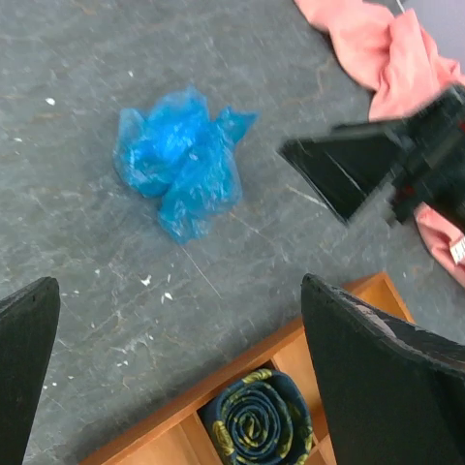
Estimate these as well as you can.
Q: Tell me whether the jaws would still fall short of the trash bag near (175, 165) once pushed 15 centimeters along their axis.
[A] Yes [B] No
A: A
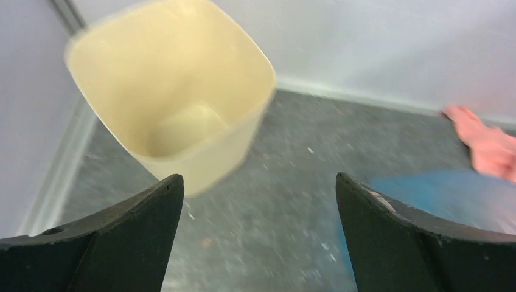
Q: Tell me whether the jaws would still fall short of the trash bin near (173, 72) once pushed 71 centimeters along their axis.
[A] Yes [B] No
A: B
